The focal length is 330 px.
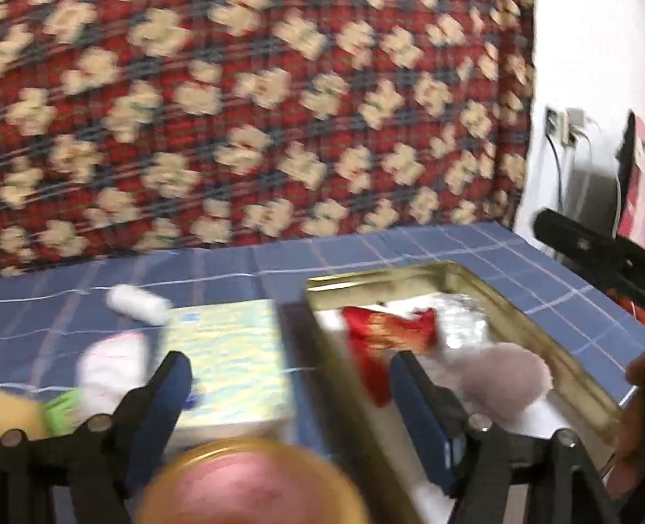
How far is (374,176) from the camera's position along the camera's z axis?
0.558 meters

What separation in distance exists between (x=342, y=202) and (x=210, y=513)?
1.650ft

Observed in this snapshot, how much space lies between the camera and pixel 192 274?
0.422 metres

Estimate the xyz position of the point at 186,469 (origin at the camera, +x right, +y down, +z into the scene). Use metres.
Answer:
(-0.068, 0.108, 0.137)

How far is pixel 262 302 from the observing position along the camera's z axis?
11.04 inches

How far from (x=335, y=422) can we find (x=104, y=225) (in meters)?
0.418

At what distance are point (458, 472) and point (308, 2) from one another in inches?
20.65

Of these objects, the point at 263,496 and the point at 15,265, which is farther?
the point at 15,265

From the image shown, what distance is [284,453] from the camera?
0.155 metres

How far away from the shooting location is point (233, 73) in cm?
38.7

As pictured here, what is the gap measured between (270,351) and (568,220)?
209 millimetres

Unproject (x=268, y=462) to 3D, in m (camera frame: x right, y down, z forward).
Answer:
(-0.026, 0.105, 0.149)

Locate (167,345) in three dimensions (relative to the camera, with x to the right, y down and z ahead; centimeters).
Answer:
(-11.6, 6.3, 22.4)

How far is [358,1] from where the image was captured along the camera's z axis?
1.308 feet

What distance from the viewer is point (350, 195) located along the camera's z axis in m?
0.560

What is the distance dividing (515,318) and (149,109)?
0.498 m

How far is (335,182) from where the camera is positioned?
0.538 m

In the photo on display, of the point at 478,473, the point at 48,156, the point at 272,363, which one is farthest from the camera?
the point at 48,156

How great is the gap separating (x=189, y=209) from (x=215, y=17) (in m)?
0.286

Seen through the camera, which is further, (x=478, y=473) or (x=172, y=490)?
(x=172, y=490)

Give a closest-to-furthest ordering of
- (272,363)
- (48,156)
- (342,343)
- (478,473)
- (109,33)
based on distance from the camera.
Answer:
(478,473) → (272,363) → (342,343) → (109,33) → (48,156)

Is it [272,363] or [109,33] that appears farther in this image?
[109,33]

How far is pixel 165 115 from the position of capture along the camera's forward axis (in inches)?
14.79
